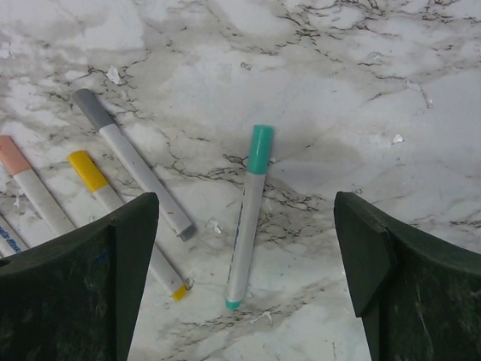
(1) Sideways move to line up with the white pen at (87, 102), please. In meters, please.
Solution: left by 0.11 m
